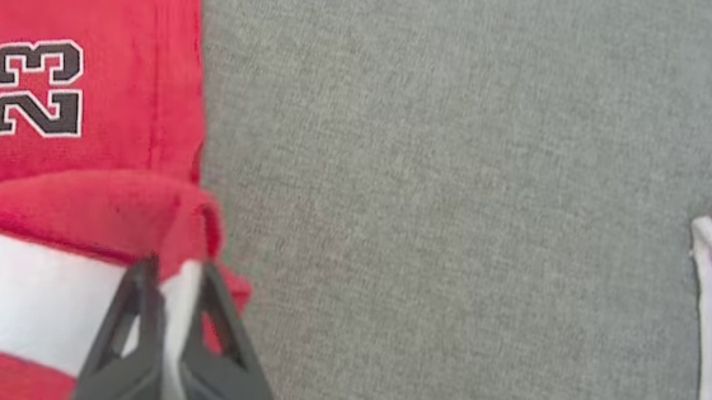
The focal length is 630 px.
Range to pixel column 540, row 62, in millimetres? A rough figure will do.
247
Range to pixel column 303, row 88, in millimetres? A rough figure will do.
222
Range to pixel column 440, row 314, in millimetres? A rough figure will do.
206
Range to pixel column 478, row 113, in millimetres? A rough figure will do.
233
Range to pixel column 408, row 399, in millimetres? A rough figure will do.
195
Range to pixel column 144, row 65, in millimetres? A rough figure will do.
210
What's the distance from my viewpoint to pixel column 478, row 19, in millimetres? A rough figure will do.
248
